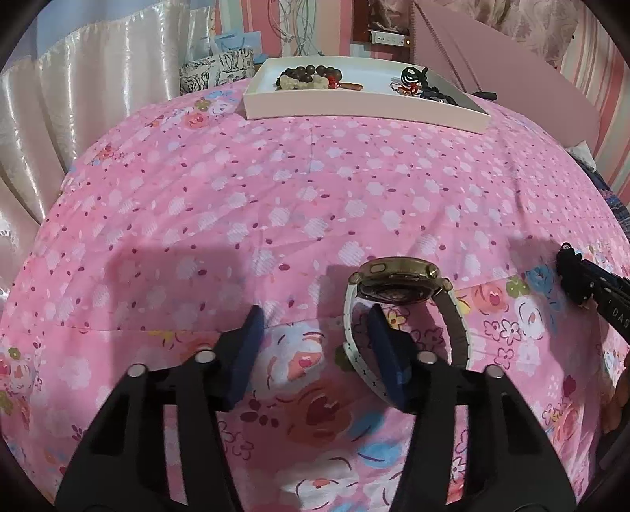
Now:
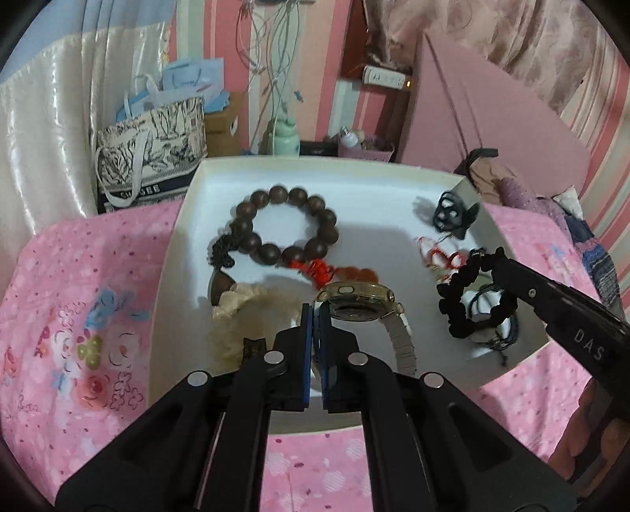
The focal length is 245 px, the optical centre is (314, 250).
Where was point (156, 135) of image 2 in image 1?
[223, 69]
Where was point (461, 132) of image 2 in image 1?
[459, 79]
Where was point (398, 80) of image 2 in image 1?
[399, 39]
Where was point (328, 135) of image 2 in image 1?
hidden
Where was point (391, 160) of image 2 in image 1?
hidden
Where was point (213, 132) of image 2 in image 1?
hidden
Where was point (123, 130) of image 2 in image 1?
[199, 66]
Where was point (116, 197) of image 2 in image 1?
hidden
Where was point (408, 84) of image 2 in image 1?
[407, 42]
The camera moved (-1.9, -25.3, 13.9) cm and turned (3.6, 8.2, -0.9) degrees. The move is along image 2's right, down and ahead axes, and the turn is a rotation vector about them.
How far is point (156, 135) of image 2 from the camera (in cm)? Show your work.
Same point in image 1: (223, 69)
Lens distortion: too large to triangulate
Depth ≈ 34.4 cm
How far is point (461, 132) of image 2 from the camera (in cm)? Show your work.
Same point in image 1: (459, 79)
Lens distortion: too large to triangulate
Depth ≈ 71.8 cm
